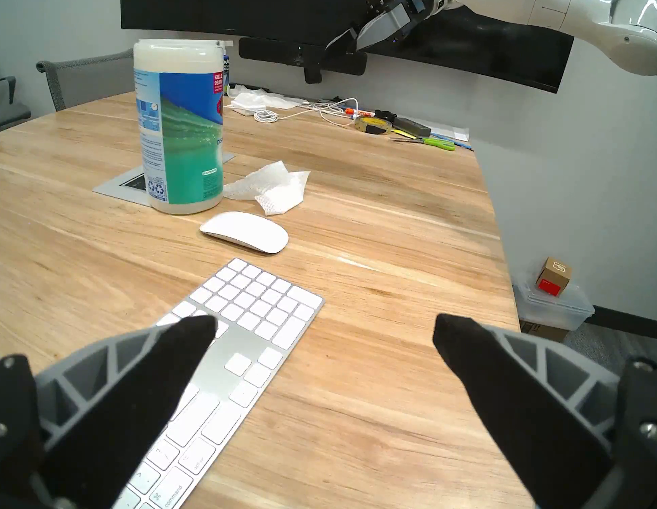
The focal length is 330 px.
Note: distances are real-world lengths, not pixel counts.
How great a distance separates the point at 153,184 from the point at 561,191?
141.6 centimetres

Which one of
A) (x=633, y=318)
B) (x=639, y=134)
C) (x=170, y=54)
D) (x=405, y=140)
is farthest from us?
(x=633, y=318)

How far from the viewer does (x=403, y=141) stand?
90.1 cm

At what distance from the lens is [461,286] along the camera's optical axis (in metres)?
0.394

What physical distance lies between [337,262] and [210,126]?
23.2 centimetres

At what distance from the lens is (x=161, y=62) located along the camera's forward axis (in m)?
0.321

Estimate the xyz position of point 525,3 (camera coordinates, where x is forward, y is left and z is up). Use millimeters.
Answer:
(373, -271, 340)

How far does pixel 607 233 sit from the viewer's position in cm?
125.0

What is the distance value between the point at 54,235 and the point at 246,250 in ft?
0.795

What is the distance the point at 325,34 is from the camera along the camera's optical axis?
1.010 metres

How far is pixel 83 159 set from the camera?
1.807ft

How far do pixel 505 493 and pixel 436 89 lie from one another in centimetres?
123.2

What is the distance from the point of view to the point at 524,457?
0.068m

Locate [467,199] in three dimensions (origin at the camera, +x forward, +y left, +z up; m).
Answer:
(0.618, -0.269, 0.104)

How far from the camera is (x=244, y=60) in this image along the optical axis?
48.98 inches

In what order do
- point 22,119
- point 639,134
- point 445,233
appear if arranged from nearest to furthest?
1. point 445,233
2. point 639,134
3. point 22,119

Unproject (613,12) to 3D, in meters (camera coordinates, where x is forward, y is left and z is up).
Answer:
(0.316, -0.375, 0.311)

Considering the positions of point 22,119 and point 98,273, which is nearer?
point 98,273

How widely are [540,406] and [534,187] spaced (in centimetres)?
143.0

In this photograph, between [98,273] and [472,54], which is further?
[472,54]

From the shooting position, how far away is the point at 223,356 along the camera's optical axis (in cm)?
26.6

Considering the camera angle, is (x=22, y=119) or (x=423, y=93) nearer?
(x=423, y=93)

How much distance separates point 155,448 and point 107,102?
1081mm
